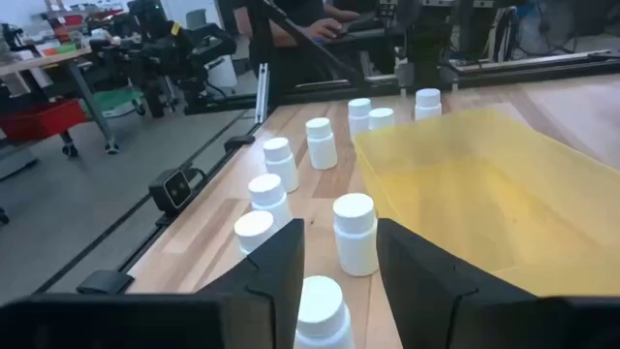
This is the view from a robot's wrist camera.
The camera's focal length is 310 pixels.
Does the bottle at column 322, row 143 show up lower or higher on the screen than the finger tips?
Higher.

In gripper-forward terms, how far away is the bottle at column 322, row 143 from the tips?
Roughly 35.0 centimeters.

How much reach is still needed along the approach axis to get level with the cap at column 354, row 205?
Roughly 15.2 centimeters.

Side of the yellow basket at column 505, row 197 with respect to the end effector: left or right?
Right.

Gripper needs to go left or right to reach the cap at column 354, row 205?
Right.

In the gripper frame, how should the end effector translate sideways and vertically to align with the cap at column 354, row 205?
Right by 2.6 centimeters and down by 6.4 centimeters.

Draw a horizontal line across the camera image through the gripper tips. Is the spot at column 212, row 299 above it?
No.

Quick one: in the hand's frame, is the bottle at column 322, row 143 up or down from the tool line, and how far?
Down by 6.2 centimeters.

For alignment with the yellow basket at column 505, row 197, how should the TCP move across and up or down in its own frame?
Right by 20.7 centimeters and down by 9.0 centimeters.

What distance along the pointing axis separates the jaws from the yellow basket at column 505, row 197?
Roughly 22.5 centimeters.

